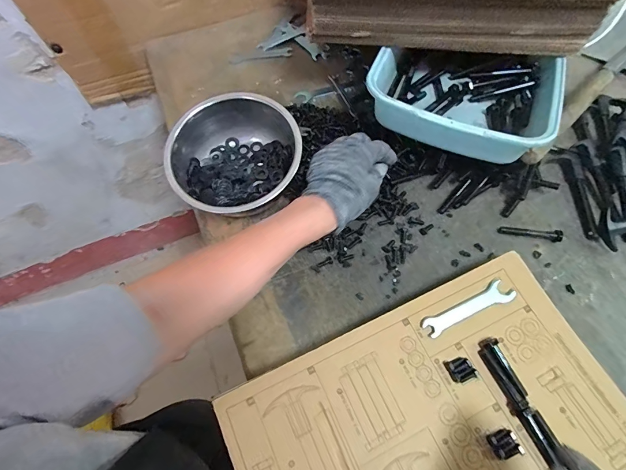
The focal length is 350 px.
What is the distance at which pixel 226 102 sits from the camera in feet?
1.575

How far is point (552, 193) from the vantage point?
498mm

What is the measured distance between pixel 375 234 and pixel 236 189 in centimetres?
19.6

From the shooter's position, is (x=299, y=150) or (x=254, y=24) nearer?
(x=299, y=150)

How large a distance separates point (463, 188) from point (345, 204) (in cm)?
21.1

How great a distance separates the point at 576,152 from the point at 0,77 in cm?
94.1

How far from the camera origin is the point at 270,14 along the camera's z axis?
2.281 feet

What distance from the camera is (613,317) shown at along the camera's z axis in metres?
0.419

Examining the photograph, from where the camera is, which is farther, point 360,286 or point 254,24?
point 254,24

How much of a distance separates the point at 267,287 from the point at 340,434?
183mm

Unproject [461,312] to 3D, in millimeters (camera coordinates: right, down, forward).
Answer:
(167, 87, 392)

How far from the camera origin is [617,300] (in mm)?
429

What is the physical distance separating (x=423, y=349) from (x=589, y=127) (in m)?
0.464

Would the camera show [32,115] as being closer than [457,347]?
No

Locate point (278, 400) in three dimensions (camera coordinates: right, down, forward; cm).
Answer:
(-3.4, 16.6, 35.6)

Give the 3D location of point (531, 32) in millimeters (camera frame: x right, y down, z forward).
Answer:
(293, -271, 467)

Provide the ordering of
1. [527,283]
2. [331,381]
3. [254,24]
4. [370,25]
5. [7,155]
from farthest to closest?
1. [7,155]
2. [254,24]
3. [370,25]
4. [527,283]
5. [331,381]

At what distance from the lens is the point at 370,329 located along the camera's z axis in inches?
15.17

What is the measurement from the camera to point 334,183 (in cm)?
39.5

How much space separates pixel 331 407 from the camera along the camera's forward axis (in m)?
0.355

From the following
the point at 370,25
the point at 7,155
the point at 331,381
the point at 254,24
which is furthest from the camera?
the point at 7,155

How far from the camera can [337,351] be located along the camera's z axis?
1.231 feet

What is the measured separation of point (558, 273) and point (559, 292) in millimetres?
25
